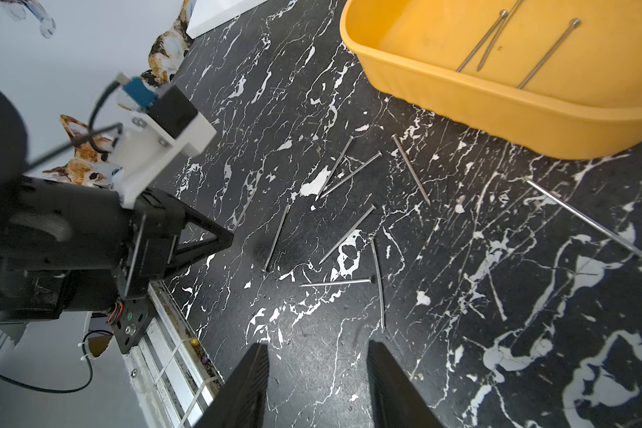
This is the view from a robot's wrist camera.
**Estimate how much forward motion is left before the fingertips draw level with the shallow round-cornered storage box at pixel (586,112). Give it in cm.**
6.9 cm.

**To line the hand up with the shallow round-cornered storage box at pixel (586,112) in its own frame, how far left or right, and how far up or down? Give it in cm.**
Right by 13.5 cm, up by 7.8 cm.

